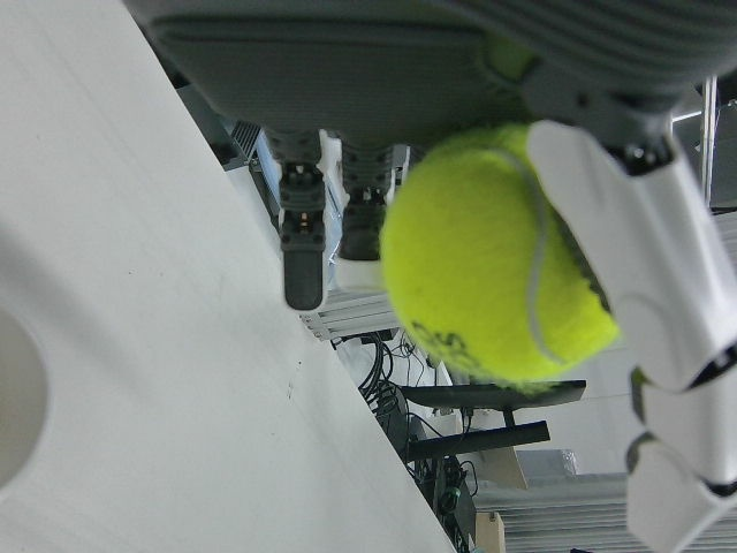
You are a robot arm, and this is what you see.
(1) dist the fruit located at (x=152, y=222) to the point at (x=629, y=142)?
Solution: Can't see any fruit
(2) In this photo, does the ball lie less than 2 inches from the point the shot was taken from? (yes/no)
Solution: No
